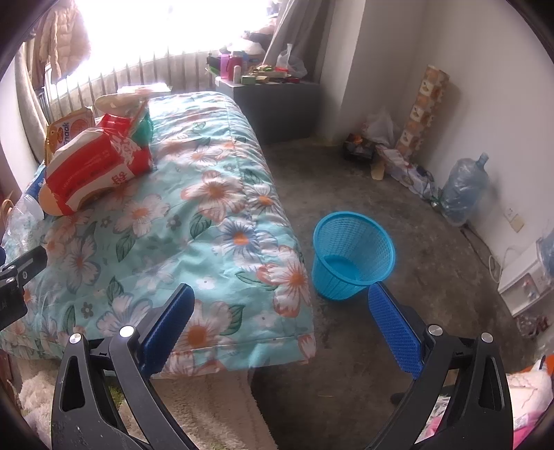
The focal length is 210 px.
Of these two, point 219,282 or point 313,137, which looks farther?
point 313,137

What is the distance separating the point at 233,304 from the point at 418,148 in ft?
4.939

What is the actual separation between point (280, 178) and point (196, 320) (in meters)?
0.935

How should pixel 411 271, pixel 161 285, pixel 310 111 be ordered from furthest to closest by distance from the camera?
pixel 310 111
pixel 411 271
pixel 161 285

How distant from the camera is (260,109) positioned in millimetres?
1011

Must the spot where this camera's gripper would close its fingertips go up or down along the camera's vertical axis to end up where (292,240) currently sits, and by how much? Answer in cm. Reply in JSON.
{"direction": "up", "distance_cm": 2.4}

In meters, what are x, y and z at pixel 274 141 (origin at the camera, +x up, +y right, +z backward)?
(0.531, -0.057, -1.233)

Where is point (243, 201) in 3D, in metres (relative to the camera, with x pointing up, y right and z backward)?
(0.029, -0.043, -0.231)

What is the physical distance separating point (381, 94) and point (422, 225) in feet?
2.991

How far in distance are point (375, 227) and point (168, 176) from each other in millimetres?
569

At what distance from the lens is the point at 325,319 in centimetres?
63.8

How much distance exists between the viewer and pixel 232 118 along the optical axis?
36.0cm

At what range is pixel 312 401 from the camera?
0.466 m

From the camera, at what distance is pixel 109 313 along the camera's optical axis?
0.136m

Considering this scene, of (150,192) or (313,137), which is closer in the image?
(150,192)

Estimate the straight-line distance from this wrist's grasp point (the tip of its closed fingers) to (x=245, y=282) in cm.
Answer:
6.1

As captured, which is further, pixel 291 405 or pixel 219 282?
pixel 291 405

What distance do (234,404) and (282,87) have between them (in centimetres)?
123.8

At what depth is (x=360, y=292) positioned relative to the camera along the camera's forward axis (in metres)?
0.706

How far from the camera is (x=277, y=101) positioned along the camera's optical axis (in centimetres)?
102.5

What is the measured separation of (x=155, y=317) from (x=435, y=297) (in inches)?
38.19

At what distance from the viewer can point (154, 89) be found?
0.238m

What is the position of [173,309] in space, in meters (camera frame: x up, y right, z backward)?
(-0.036, -0.048, -0.080)

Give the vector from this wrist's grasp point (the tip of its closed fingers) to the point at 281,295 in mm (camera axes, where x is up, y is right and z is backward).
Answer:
(-23, -3, -52)

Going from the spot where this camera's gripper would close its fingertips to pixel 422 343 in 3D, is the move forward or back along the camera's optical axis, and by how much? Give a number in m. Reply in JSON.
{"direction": "back", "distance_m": 0.072}

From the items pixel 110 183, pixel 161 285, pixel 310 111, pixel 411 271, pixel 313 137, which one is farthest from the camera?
pixel 313 137

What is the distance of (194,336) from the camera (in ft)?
0.482
